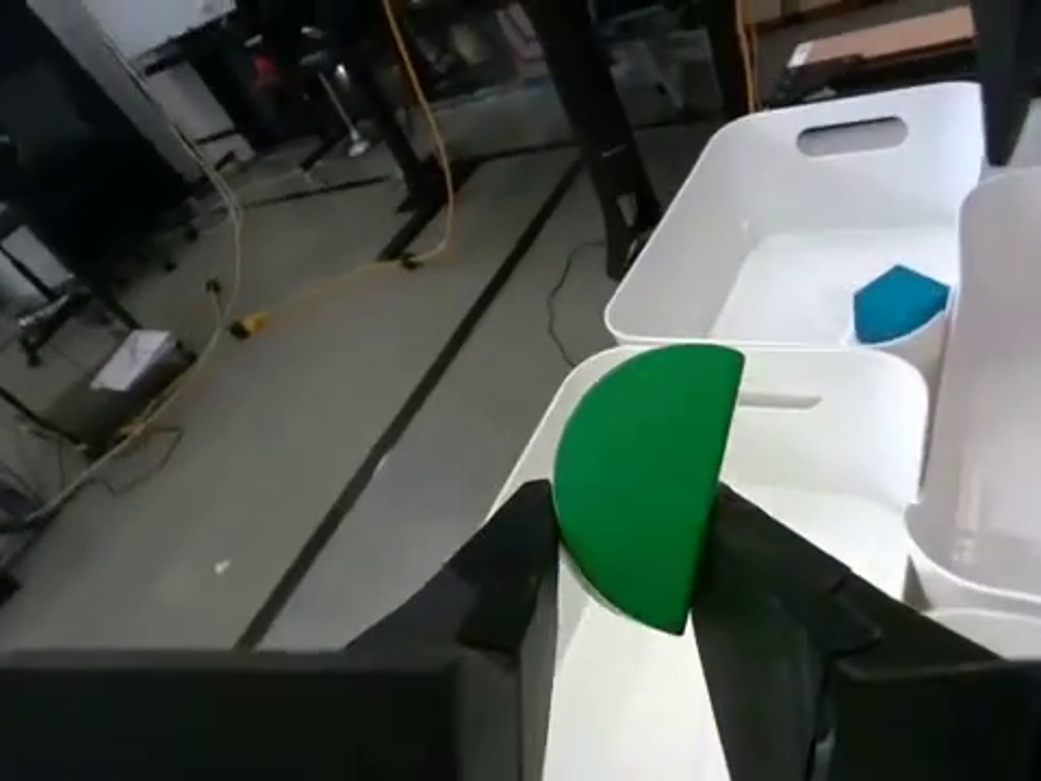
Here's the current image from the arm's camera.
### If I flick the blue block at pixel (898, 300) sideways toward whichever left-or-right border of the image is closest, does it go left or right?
right

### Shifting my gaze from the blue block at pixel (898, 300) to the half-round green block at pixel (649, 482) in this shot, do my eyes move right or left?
left

